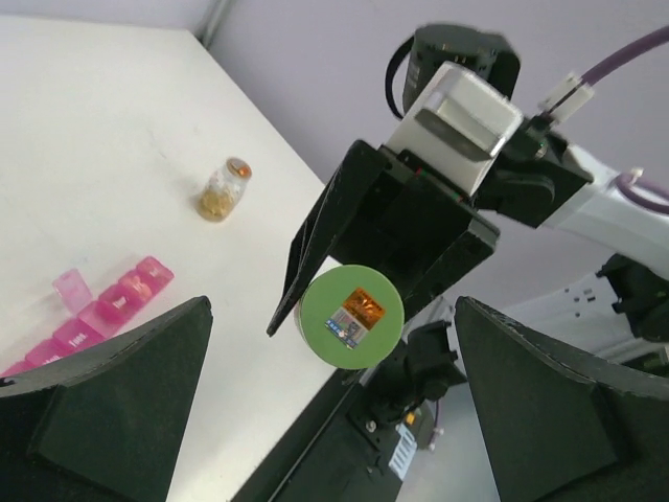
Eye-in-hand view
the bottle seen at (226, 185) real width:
48 millimetres
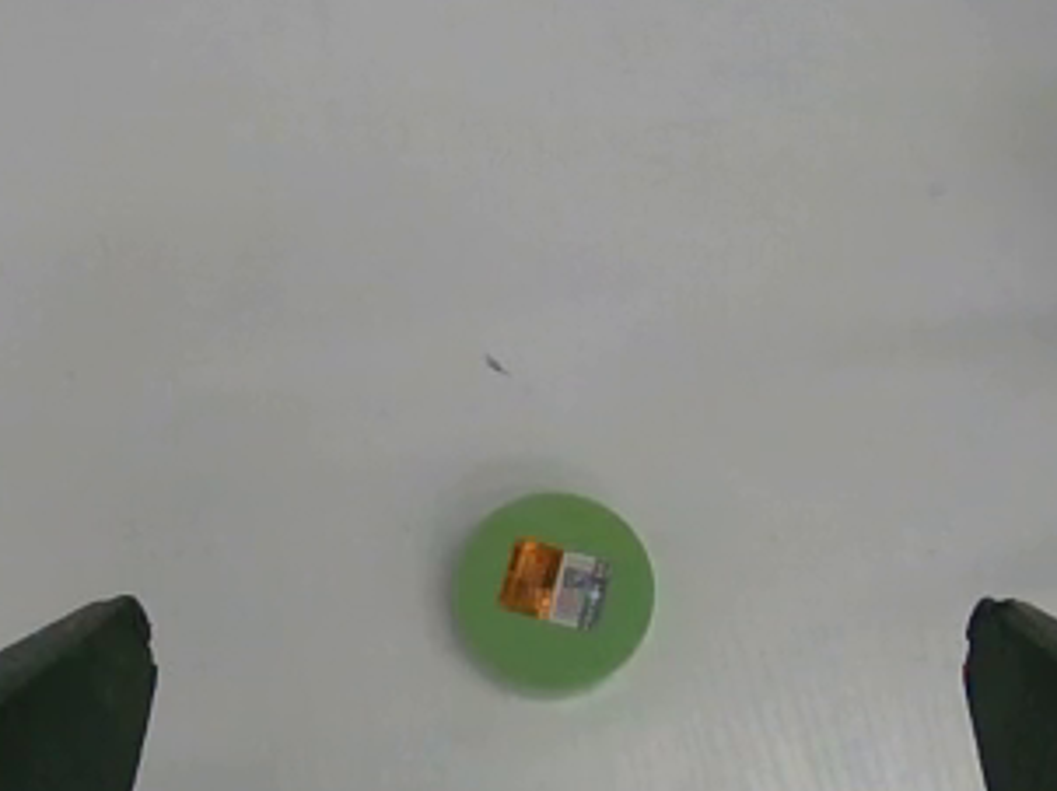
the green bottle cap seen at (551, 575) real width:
49 millimetres
